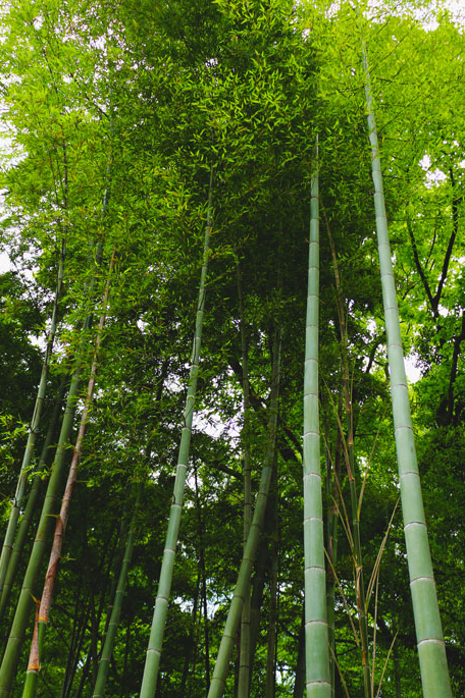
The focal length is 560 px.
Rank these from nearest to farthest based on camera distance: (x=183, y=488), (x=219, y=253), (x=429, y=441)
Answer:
(x=183, y=488)
(x=219, y=253)
(x=429, y=441)

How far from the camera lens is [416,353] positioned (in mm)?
6922

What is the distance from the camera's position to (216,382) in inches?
221

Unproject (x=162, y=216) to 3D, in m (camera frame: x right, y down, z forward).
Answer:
(-0.52, -0.99, 4.21)

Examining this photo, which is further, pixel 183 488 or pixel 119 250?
pixel 119 250

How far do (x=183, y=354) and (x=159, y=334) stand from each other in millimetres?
408

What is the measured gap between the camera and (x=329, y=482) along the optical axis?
13.6 feet

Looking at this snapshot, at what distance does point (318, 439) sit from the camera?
251 centimetres

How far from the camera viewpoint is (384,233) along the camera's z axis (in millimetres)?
2616

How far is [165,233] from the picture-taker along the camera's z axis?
14.0ft

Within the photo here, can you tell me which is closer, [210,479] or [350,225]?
[350,225]

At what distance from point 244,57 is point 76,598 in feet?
18.3

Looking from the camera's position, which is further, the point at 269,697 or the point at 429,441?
the point at 429,441

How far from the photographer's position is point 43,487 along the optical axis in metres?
5.39

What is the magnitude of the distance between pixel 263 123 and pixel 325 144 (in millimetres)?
508

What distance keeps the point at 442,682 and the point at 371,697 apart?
2.57 feet

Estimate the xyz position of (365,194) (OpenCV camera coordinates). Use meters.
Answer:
(0.94, -1.09, 3.94)

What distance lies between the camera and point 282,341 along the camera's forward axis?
5.04 meters

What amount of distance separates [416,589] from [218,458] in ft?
11.4

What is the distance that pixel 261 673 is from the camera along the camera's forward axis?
22.0 ft

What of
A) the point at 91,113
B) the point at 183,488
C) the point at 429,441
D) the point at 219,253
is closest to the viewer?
the point at 183,488

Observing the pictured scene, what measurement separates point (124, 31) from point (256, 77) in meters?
1.66

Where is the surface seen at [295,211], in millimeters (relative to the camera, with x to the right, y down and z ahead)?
(483, -1058, 4319)
